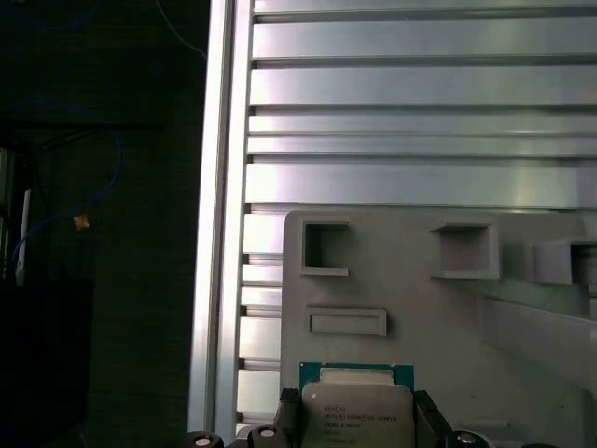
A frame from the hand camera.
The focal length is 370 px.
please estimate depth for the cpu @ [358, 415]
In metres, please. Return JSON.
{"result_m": 0.116}

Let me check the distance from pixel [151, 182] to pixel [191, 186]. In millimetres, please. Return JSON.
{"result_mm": 125}

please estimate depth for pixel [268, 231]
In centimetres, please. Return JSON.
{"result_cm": 28.4}

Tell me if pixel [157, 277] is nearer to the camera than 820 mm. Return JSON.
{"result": false}

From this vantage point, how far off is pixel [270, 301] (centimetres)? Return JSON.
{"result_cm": 28.1}

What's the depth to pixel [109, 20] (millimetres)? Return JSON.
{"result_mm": 1166}

